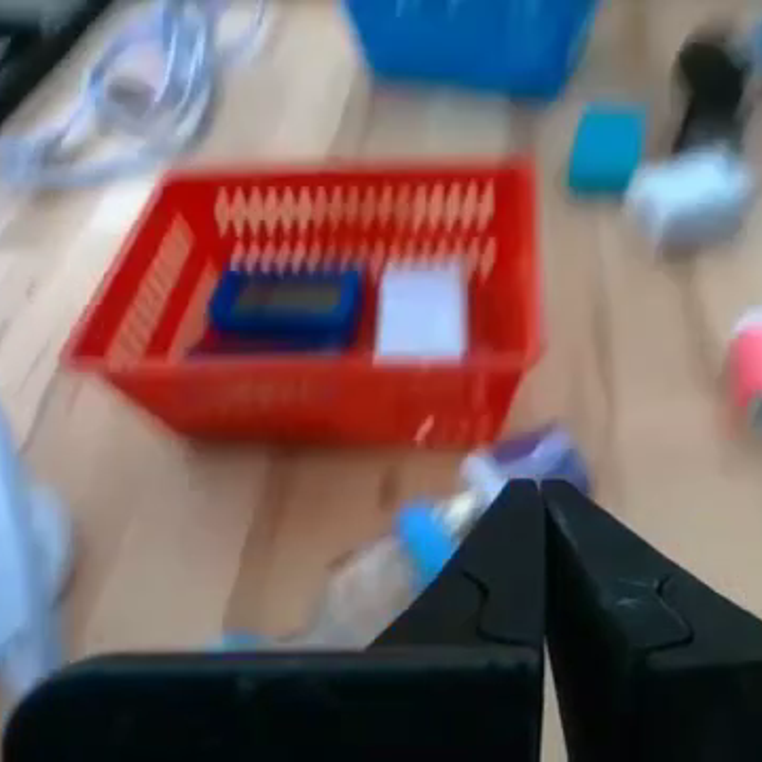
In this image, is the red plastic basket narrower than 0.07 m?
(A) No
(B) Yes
A
